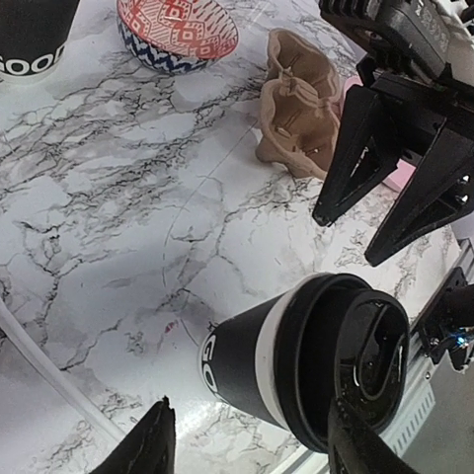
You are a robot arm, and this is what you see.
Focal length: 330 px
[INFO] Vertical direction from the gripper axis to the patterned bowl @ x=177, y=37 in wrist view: up
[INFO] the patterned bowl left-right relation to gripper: left
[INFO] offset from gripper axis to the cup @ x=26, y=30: left: 6 inches and up: 6 inches
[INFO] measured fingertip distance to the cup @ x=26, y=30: 10 inches
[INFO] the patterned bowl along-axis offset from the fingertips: 11 inches
